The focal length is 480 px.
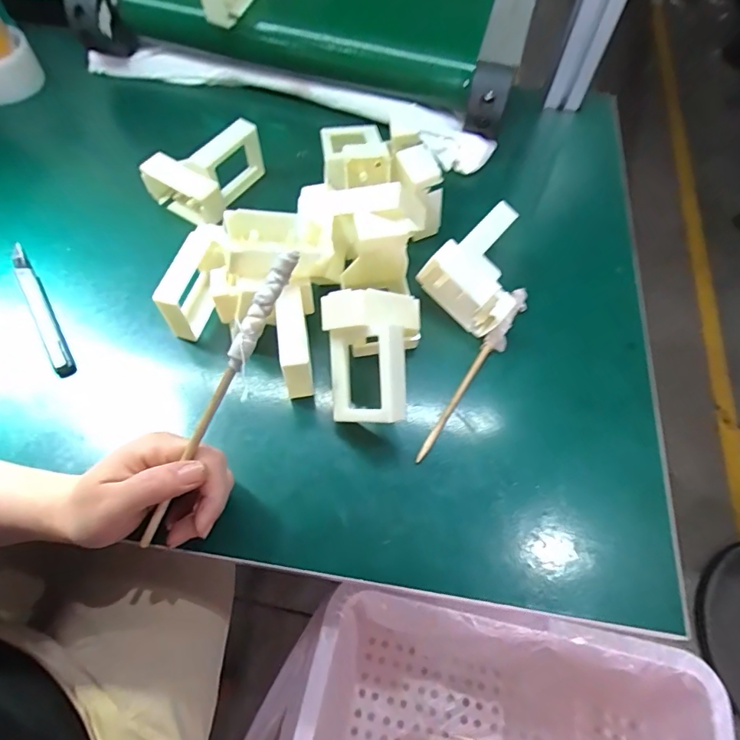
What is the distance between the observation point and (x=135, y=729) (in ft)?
1.232

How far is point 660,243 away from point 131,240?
4.665ft

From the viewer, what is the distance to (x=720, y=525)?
1057mm

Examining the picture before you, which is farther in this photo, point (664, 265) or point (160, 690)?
point (664, 265)

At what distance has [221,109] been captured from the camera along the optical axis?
566mm

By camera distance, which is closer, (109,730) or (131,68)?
(109,730)

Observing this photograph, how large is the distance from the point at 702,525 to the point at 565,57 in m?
1.004

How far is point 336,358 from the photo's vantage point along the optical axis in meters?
0.365

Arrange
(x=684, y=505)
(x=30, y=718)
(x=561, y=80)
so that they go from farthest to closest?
(x=684, y=505) > (x=561, y=80) > (x=30, y=718)

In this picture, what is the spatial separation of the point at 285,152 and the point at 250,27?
13.1 cm

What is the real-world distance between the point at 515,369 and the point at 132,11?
0.560 metres

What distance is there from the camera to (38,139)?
573 millimetres

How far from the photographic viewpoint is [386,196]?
1.238 feet

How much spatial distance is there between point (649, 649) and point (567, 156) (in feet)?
1.713

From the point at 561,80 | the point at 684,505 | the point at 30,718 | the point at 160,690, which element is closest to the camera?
the point at 30,718

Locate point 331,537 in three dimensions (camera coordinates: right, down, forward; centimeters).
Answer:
(-2.7, 11.9, 34.0)

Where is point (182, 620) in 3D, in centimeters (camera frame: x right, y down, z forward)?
(-17.0, 22.7, 43.5)

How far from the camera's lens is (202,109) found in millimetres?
584

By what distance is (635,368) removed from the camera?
0.416m

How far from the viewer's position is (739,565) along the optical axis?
1.014m

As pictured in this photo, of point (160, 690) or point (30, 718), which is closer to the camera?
point (30, 718)

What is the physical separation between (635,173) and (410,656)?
4.963 ft

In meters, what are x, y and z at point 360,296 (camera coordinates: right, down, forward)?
(-0.007, -0.052, 0.341)
